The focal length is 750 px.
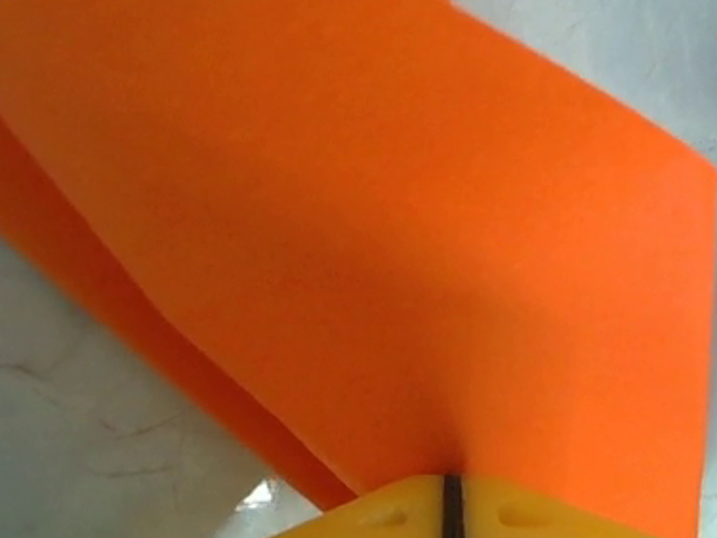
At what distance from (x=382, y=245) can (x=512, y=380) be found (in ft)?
0.093

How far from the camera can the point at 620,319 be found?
110mm

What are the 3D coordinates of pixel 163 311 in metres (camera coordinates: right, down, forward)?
(-0.020, 0.004, 0.082)

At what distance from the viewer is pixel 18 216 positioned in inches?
2.92

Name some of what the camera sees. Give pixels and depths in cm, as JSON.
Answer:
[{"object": "paper", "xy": [382, 250], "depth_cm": 8.4}]

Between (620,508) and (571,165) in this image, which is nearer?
(571,165)

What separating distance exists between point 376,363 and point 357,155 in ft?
0.079

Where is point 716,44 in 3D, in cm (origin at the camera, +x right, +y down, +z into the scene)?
(7.6, -4.8, 14.9)

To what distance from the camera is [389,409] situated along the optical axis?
89 millimetres

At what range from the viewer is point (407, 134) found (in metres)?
0.082

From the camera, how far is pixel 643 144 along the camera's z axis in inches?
4.25

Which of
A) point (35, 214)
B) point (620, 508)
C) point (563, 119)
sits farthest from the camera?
point (620, 508)

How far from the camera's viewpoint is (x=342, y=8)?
75 millimetres

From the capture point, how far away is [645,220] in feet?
0.363

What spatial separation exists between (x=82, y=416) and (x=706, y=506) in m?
0.165

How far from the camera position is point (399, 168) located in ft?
0.270

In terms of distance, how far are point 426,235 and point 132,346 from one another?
3.4 centimetres

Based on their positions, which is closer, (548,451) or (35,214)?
(35,214)
